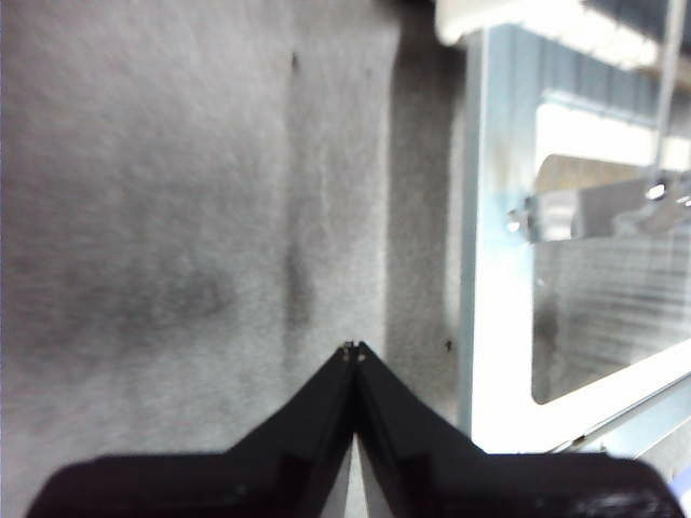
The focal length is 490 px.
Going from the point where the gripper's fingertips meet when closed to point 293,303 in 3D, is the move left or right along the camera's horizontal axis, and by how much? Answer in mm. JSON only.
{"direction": "left", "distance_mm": 20}

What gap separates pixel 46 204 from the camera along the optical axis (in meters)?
0.115

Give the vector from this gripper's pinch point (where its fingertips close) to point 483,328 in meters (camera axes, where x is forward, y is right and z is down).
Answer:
(0.025, 0.038, -0.009)

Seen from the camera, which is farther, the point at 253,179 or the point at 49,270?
the point at 253,179

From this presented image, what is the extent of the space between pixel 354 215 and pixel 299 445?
0.329 ft

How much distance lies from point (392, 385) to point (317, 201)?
0.076m

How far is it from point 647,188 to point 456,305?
8.4cm

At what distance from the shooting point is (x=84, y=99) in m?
0.118

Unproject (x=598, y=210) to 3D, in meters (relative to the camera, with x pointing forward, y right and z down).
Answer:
(0.148, 0.074, -0.015)

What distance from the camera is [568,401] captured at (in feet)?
0.604

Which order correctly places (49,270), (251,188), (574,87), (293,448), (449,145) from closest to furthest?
(293,448) → (49,270) → (251,188) → (574,87) → (449,145)

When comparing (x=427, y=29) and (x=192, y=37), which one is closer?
(x=192, y=37)

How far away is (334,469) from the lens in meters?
0.092

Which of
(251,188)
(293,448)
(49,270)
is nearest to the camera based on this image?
(293,448)

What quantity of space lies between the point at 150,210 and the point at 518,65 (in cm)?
11.6

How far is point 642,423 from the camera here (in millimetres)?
224

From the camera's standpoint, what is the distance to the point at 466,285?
147 millimetres

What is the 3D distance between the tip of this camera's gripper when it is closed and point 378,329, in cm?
5.6

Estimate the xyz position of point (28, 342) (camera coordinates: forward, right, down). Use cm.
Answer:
(11.4, -7.5, 1.9)

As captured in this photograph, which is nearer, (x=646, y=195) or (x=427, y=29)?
(x=646, y=195)

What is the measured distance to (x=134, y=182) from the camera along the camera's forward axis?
12.6 centimetres

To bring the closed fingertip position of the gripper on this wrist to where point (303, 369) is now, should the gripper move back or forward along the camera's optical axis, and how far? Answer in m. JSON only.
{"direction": "forward", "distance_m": 0.037}

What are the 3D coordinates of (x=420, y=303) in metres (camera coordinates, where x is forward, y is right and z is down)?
(0.191, 0.026, 0.017)

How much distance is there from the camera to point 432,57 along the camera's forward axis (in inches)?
7.32

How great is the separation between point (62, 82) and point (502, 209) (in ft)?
0.398

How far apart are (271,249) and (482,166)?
6.8 cm

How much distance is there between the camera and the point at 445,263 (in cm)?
19.9
